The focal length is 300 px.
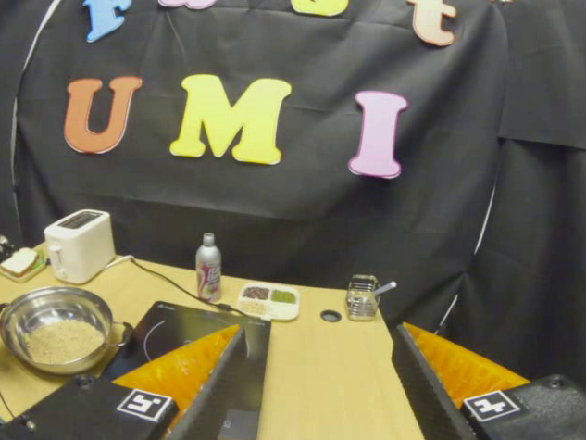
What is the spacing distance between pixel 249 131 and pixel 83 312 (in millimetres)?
722

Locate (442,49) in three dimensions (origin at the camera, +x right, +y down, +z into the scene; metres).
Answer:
(0.479, -0.646, 0.745)

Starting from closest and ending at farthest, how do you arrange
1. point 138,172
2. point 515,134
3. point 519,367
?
1. point 519,367
2. point 515,134
3. point 138,172

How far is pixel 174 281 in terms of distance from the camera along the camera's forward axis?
0.794m

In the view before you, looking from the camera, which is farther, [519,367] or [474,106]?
[474,106]

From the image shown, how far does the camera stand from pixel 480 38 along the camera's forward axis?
0.695 m

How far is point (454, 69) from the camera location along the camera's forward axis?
73.9 cm

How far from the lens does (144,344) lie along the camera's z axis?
469 millimetres

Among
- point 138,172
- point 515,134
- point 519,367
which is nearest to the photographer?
point 519,367

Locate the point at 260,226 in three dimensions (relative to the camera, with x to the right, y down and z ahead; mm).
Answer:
(-101, 23, 930)

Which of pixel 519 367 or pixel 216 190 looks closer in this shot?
pixel 519 367

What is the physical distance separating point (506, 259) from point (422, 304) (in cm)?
36.9

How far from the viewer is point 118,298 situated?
0.652 meters

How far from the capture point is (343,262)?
0.944 m

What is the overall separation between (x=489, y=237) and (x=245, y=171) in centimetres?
81.3

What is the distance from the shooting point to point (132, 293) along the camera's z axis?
69.2 cm

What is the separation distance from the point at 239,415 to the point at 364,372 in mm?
268

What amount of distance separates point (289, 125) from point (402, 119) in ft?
1.122

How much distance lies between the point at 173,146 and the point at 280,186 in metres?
0.382

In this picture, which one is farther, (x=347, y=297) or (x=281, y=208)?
(x=281, y=208)

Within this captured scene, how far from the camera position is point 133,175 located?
2.931ft

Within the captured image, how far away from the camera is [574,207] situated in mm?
488

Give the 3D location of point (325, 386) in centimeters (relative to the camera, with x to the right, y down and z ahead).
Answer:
(5.2, 34.3, 46.2)
